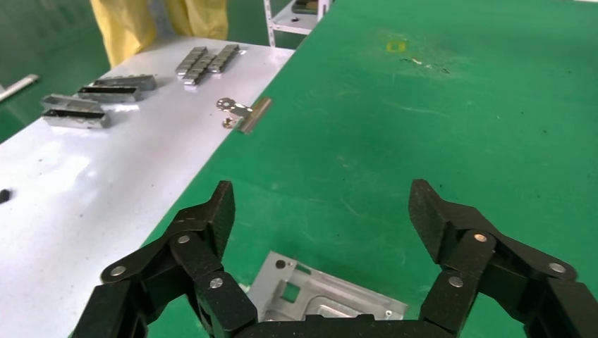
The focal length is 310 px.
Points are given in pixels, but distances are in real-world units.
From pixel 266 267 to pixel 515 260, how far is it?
0.599 feet

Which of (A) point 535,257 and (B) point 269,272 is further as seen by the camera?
(B) point 269,272

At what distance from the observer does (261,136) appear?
38.4 cm

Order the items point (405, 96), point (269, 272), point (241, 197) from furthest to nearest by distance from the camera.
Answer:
point (405, 96) > point (241, 197) > point (269, 272)

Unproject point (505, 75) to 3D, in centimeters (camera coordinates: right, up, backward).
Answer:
(31.1, 14.7, -46.0)

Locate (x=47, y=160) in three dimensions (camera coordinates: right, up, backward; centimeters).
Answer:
(-44.8, 2.3, -54.0)

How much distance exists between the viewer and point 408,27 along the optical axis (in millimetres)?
574

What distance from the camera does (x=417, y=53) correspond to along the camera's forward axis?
50.9 cm

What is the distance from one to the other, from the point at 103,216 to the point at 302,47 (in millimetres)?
419

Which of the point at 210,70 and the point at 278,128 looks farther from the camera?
the point at 210,70

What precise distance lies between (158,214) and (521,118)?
1.702ft

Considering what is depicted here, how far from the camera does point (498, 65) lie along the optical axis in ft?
1.575

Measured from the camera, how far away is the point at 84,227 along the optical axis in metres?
0.443

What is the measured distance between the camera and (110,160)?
1.739 feet

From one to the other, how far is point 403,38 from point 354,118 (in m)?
0.247

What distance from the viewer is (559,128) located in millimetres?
380

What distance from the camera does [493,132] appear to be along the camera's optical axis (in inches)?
14.96

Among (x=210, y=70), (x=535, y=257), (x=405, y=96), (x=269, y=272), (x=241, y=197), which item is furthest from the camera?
(x=210, y=70)

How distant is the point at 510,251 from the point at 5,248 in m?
0.590

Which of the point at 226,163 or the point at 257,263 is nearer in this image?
the point at 257,263

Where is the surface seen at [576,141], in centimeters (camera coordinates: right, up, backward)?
(33.2, 3.7, -36.5)

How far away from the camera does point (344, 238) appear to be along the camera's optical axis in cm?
28.9

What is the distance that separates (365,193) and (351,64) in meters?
0.260
